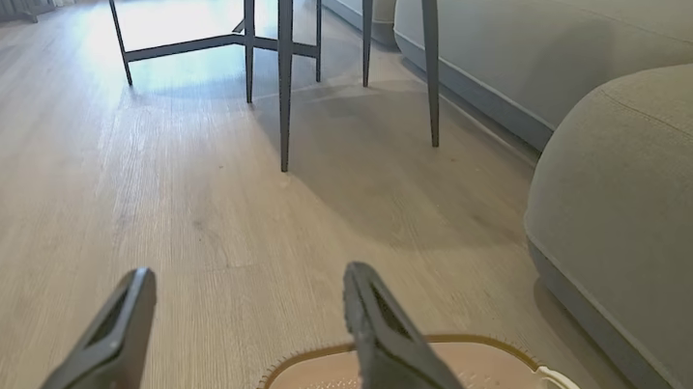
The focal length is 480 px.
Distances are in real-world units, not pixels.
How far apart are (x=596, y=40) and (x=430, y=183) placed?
0.41 m

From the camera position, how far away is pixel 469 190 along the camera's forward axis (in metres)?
1.08

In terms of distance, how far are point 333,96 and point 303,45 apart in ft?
0.93

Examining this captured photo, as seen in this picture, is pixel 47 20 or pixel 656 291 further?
pixel 47 20

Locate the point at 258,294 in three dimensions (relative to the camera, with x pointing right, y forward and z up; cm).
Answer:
(-15.2, 79.5, -17.3)

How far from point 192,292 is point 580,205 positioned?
601mm

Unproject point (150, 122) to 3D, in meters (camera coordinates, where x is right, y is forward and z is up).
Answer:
(-0.616, 1.411, 0.234)

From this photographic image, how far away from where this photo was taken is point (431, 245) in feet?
3.01

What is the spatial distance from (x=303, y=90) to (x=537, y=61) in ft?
2.43

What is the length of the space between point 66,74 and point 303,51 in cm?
102.4

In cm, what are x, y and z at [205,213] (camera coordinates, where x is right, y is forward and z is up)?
(-31.1, 100.2, -4.0)

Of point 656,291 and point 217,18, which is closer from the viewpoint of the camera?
point 656,291

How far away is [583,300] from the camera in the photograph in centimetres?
65.9

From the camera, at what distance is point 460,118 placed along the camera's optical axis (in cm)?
140.4

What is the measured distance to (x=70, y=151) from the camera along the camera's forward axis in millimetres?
1260

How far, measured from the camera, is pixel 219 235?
0.94 m

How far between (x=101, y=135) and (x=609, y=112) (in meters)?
1.28

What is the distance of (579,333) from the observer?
0.74 metres

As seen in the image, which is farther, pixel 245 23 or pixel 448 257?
pixel 245 23

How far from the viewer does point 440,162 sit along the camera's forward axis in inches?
46.51

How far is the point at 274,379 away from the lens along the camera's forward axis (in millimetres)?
483

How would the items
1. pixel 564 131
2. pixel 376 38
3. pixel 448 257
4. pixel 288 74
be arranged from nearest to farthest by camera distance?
pixel 564 131
pixel 448 257
pixel 288 74
pixel 376 38

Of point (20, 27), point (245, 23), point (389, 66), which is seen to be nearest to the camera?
point (245, 23)
